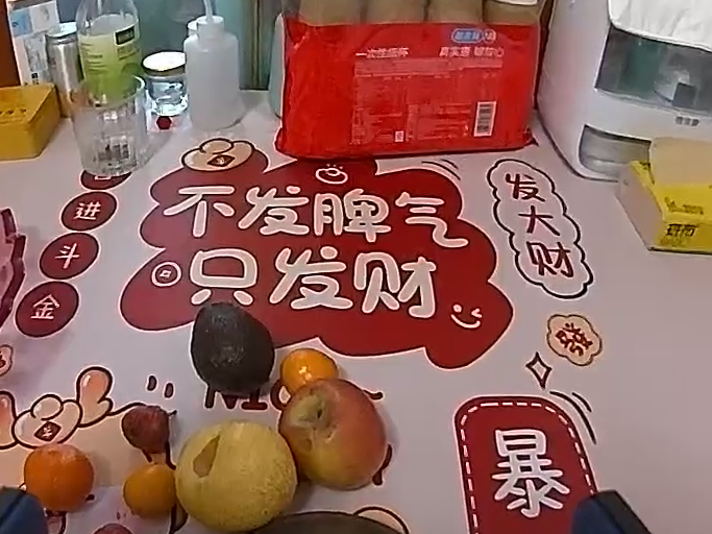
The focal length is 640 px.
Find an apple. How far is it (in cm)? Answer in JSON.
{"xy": [332, 428], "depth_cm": 37.1}
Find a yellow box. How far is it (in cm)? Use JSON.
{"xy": [6, 121], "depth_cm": 64.4}
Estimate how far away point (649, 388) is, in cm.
46.0
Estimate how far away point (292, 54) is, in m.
0.596
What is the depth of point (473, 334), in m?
0.499
